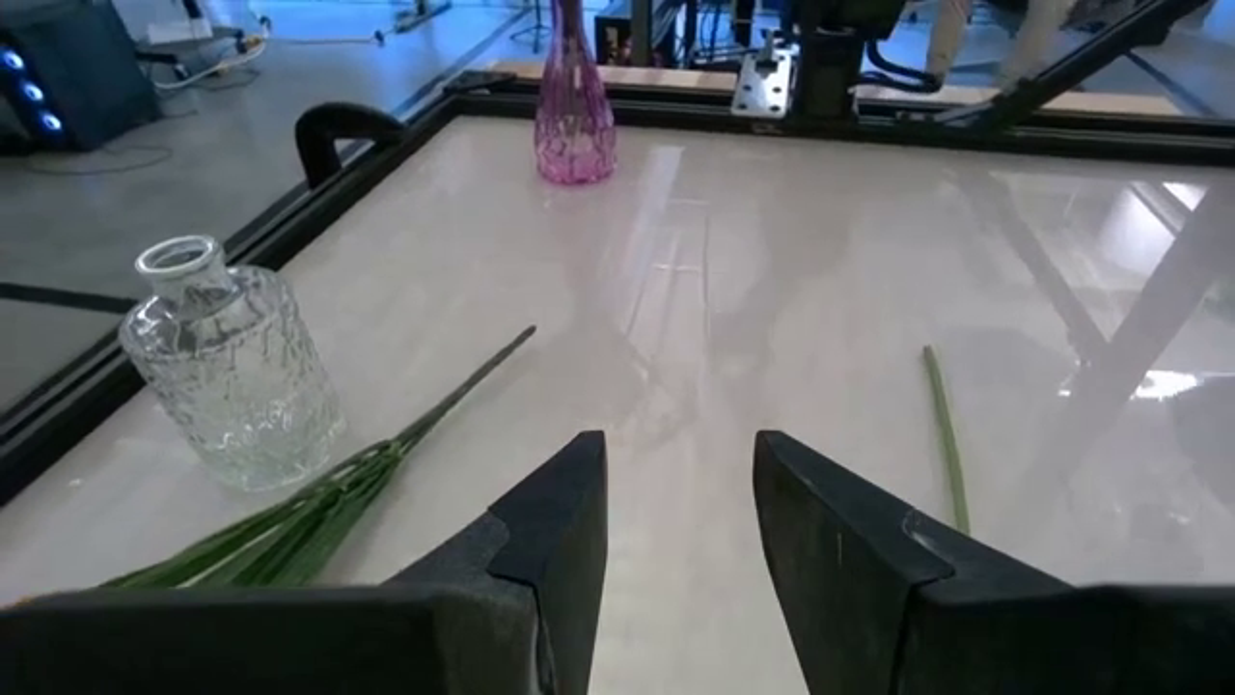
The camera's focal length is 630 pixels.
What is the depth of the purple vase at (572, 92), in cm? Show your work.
Actual size ≈ 5.1 cm
Edge pixels: (541, 92), (604, 92)
Size in pixels = 604 − 541 = 63 px
Depth = focal length × actual size ÷ size in pixels = 630 × 5.1 ÷ 63 = 51.0 cm
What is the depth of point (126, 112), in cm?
283.4
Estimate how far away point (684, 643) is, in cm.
22.9
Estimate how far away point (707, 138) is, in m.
0.59
